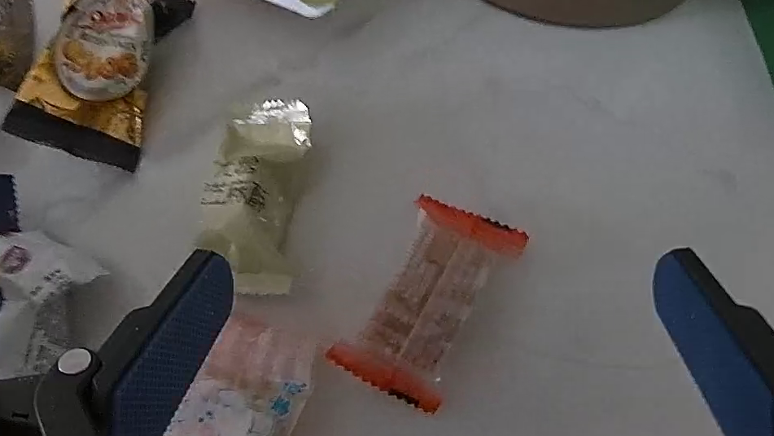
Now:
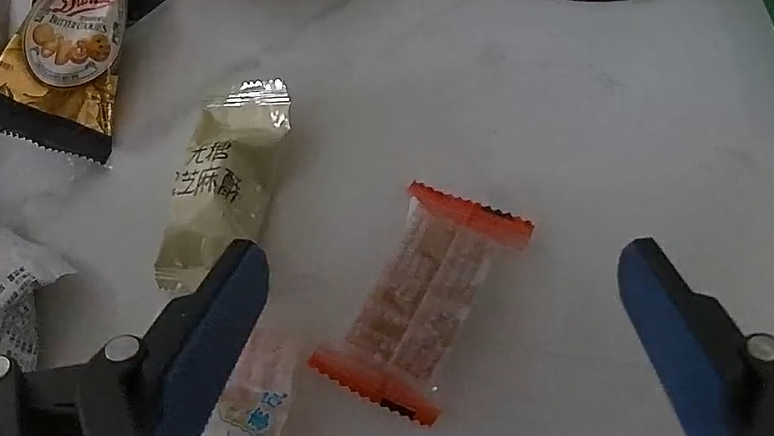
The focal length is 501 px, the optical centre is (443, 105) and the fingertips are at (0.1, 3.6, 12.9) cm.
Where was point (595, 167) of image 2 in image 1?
[588, 184]
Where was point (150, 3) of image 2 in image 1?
[175, 21]
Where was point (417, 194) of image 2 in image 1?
[425, 206]
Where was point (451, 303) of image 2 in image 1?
[454, 304]
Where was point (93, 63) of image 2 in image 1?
[123, 79]
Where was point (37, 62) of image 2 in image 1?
[69, 77]
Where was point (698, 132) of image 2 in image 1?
[685, 153]
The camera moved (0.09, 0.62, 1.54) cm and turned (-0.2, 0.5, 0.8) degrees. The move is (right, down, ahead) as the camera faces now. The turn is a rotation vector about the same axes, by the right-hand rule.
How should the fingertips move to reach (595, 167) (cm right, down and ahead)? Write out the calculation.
Same point in image 1: (588, 184)
Lens distortion: too large to triangulate
Estimated depth ≈ 14.8 cm
Right of the camera = (x − centre x) × depth / focal length = (595 − 443) × 14.8 / 501 = 4.5 cm
Down from the camera = (y − centre y) × depth / focal length = (167 − 105) × 14.8 / 501 = 1.8 cm
From the fingertips = (right, down, depth) − fingertips = (4.5, 1.8, 14.8) − (0.1, 3.6, 12.9) = (4.4, -1.8, 1.9) cm
Is that point where the fingertips would close? no
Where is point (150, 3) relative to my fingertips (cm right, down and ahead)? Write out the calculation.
Same point in image 1: (175, 21)
Lens distortion: too large to triangulate
Estimated depth ≈ 16.9 cm
Right of the camera ≈ -11.5 cm
Down from the camera ≈ -4.0 cm
From the fingertips = (right, down, depth) − fingertips = (-11.5, -4.0, 16.9) − (0.1, 3.6, 12.9) = (-11.6, -7.6, 4.0) cm
Is that point where the fingertips would close? no
